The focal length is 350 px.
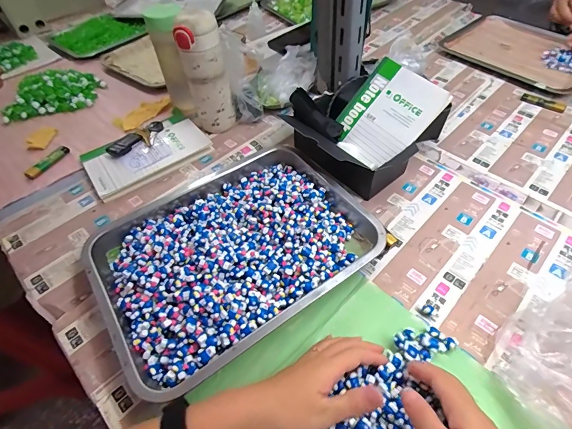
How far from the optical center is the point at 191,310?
40.7 centimetres

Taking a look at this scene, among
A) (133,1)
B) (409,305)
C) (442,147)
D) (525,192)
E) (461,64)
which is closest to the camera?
(409,305)

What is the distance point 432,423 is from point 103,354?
0.367 metres

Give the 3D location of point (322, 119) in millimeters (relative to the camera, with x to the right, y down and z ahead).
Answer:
(62, -158, 578)

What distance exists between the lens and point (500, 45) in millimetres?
847

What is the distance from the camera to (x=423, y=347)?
0.400 meters

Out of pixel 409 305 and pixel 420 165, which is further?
pixel 420 165

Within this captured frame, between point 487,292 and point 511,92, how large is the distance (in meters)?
0.503

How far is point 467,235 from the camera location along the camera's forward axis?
0.512 m

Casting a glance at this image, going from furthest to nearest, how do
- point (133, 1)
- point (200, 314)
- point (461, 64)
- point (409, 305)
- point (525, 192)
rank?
point (133, 1) → point (461, 64) → point (525, 192) → point (409, 305) → point (200, 314)

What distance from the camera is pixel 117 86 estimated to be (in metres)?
0.851

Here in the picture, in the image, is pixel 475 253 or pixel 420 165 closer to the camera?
pixel 475 253

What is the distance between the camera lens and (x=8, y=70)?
1.049 metres

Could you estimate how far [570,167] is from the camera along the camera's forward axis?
58.7cm

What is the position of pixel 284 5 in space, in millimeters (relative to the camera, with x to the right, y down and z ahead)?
(-4, -625, 1020)

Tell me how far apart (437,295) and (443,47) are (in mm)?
689

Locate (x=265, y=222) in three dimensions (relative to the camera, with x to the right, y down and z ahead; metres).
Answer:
(-0.029, 0.010, 0.504)

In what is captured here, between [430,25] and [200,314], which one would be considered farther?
[430,25]

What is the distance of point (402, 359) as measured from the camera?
0.392 meters

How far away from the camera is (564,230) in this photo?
0.509 meters

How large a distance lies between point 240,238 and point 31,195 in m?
0.395

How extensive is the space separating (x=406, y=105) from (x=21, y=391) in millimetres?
1165

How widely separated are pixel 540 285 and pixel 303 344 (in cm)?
31.8
